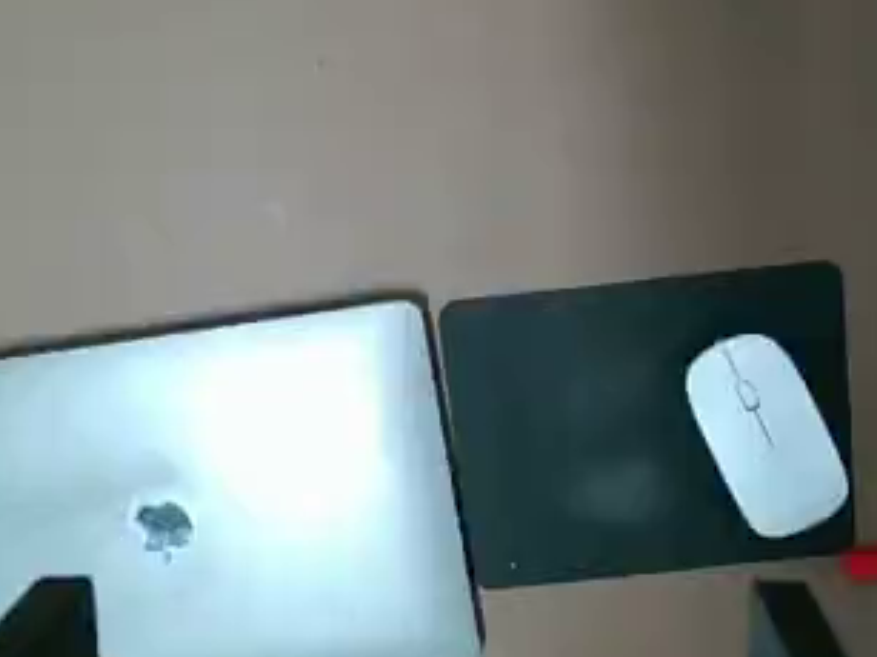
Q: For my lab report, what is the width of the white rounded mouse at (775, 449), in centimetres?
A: 5.6 cm
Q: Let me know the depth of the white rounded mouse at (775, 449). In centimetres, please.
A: 56.0 cm
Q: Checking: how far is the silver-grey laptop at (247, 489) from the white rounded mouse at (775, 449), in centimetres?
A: 27.3 cm
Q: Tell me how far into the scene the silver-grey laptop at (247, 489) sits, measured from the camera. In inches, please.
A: 22.8 in
